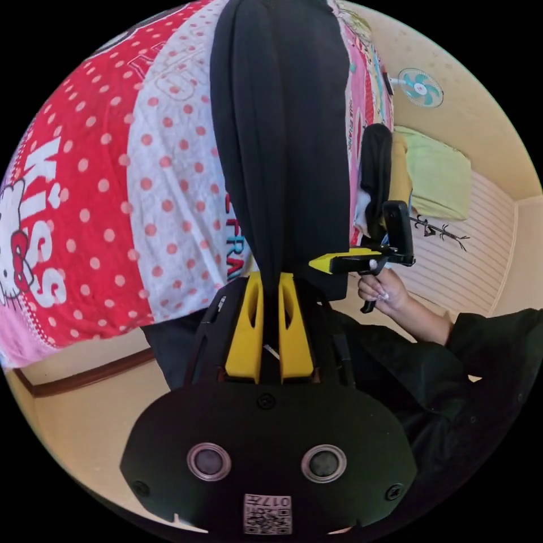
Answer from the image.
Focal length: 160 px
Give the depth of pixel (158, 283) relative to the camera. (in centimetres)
11.6

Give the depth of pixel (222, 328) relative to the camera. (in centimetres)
7.8

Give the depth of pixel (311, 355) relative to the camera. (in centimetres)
6.8

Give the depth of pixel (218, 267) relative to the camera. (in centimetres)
15.8

